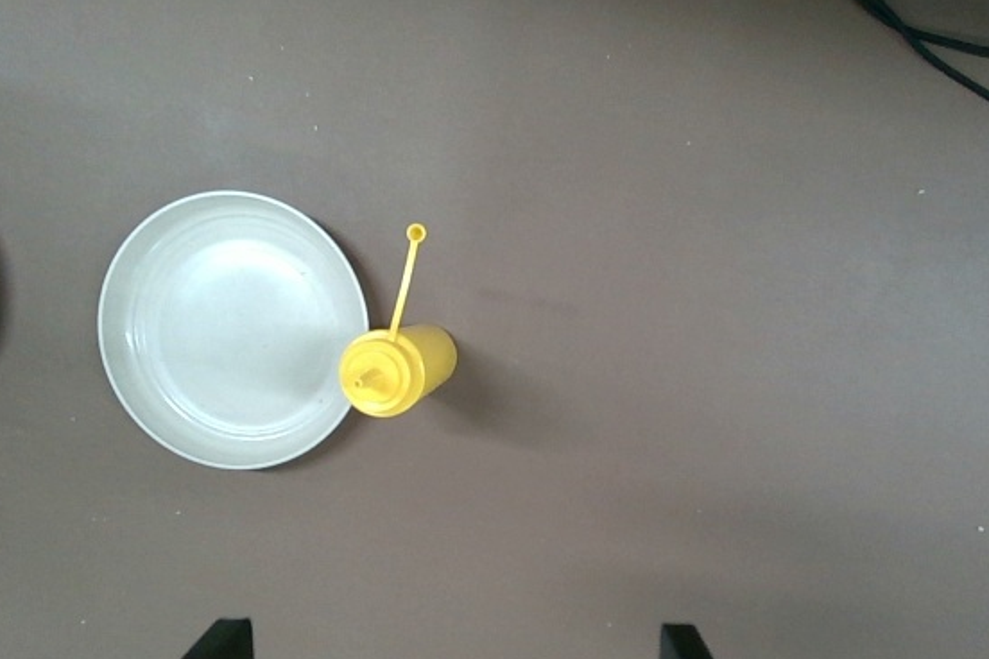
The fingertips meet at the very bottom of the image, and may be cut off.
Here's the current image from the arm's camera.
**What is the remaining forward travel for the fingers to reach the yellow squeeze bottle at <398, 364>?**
roughly 0.211 metres

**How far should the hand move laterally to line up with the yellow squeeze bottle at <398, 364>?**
left by 0.045 metres

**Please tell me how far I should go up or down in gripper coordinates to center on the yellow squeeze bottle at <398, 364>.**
up by 0.047 metres

